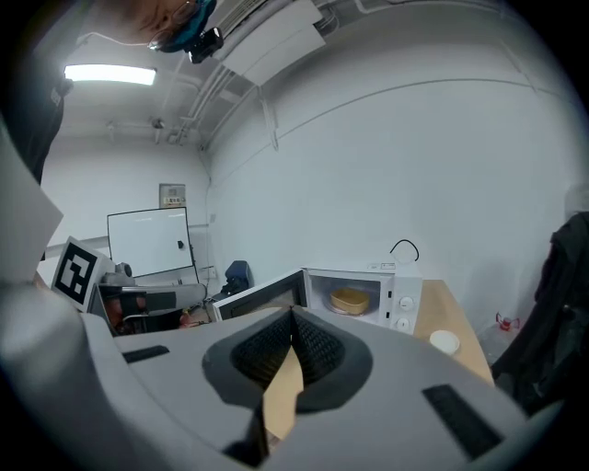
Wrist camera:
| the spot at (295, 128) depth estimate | 42.8 inches |
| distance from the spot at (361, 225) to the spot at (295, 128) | 40.8 inches |
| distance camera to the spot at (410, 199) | 27.0 inches |
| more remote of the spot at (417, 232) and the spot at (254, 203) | The spot at (254, 203) |
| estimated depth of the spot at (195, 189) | 78.9 inches |
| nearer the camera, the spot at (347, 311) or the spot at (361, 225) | The spot at (347, 311) |
